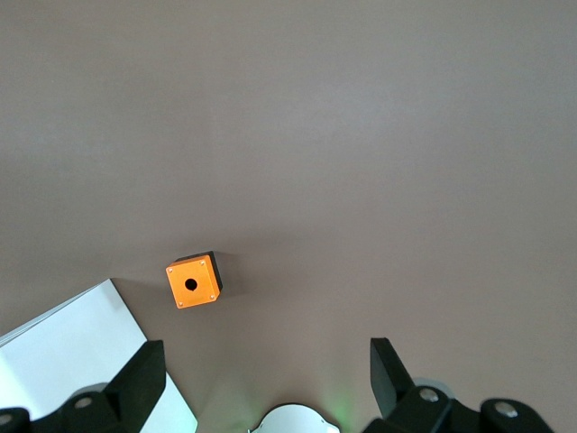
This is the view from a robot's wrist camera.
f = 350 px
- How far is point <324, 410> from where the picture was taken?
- 0.712 m
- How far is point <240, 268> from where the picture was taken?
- 0.666 m
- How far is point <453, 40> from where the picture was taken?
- 0.596 m
